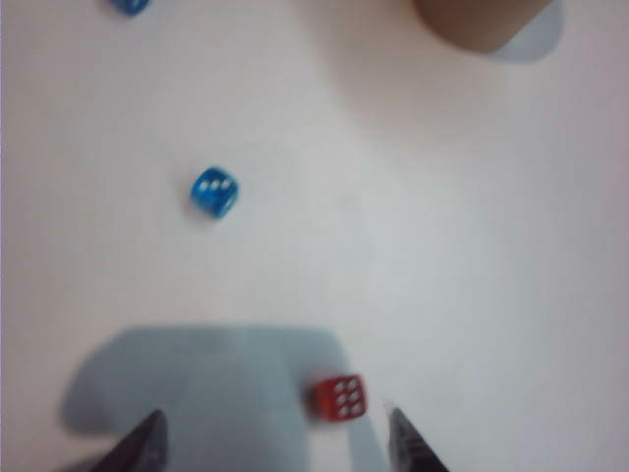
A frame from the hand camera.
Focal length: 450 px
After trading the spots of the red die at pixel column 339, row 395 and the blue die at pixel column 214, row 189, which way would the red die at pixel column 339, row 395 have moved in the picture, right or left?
left
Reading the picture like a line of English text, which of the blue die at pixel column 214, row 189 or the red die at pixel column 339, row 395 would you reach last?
the red die
